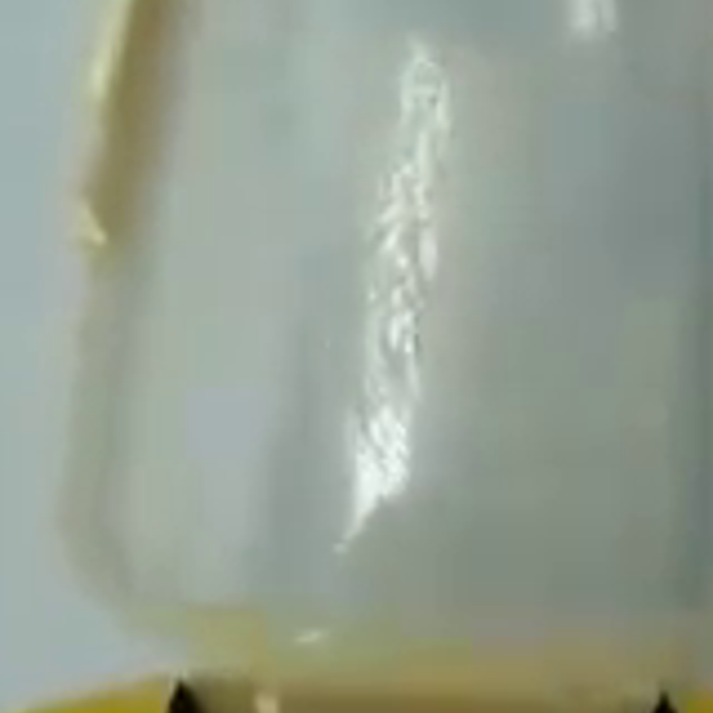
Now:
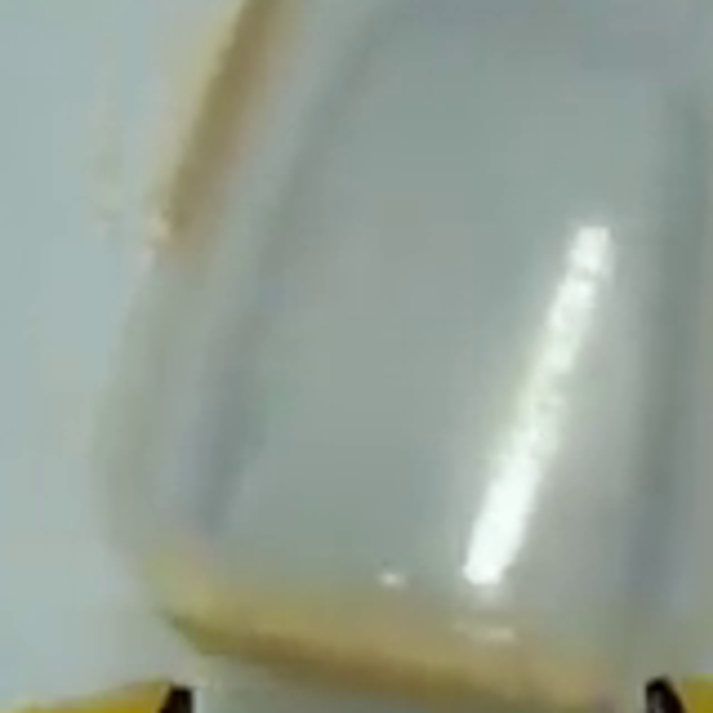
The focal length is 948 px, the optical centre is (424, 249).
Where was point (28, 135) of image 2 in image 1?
out of view
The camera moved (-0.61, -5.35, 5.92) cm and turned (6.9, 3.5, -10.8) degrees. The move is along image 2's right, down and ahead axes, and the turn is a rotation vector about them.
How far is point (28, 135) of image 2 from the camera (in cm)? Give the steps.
Match in image 1: out of view, so can't triangulate
Depth by eye ≈ 27.0 cm
